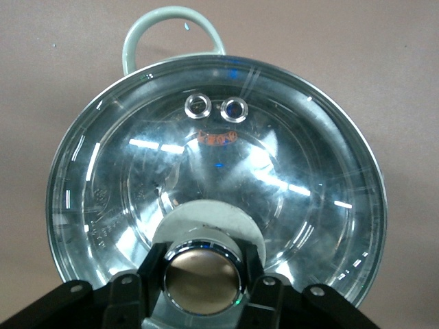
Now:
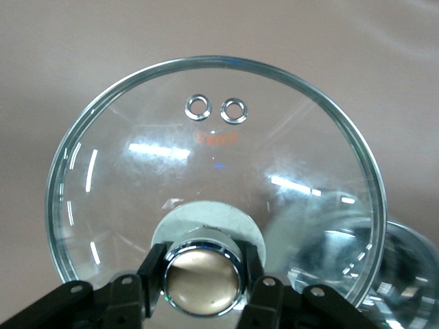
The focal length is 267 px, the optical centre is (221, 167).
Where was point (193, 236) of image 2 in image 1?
moved
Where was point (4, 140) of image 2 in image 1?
out of view
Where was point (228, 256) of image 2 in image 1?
moved
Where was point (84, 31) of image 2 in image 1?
out of view
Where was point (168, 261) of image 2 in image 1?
moved
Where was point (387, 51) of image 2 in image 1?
out of view
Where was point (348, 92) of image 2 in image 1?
out of view
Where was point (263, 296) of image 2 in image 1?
on the gripper
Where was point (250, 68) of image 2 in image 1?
moved
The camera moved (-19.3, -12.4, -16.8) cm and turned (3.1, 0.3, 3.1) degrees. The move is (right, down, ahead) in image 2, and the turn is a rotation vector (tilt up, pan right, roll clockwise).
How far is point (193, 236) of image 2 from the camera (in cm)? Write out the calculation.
Match in image 1: it moved, so can't triangulate
Depth by eye ≈ 14.1 cm
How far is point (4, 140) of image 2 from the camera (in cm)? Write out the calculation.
Match in image 1: out of view, so can't triangulate
Depth by eye ≈ 46.7 cm
